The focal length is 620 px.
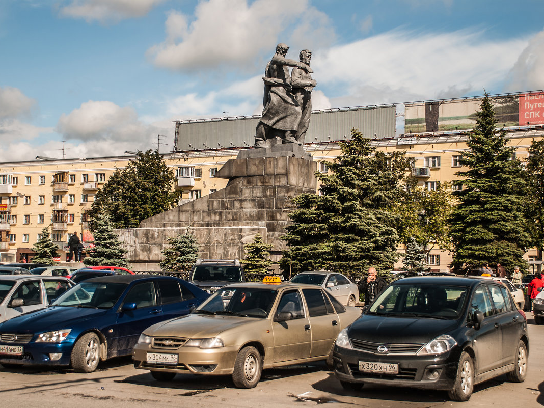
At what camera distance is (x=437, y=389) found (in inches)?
291

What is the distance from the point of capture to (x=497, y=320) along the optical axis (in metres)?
8.33

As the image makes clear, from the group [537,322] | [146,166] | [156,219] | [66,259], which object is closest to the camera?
[537,322]

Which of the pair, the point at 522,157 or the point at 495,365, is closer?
the point at 495,365

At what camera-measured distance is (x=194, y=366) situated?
300 inches

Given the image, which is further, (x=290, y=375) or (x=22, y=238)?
(x=22, y=238)

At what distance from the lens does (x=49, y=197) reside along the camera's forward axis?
226ft

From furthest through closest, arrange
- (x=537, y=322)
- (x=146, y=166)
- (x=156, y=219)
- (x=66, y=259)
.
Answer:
(x=146, y=166) > (x=66, y=259) > (x=156, y=219) > (x=537, y=322)

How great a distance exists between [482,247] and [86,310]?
2135 cm

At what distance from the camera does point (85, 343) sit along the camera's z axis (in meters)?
8.86

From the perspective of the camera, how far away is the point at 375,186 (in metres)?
24.0

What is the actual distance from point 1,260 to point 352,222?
34562mm

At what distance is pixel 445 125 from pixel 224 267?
4469 centimetres

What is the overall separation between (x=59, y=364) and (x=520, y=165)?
2989cm

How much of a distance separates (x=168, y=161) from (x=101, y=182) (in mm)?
7434

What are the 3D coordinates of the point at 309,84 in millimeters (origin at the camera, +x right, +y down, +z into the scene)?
(1552, -4944, 25679)

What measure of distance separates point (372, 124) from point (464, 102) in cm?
888

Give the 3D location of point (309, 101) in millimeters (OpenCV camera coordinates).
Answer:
(1586, -4361, 26242)

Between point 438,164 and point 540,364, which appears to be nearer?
point 540,364

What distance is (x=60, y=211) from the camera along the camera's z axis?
68.3 m

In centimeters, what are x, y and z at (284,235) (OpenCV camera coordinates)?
(47, 115, 2253)

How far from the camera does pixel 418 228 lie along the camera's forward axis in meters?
46.5

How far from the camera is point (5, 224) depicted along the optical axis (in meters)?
69.9
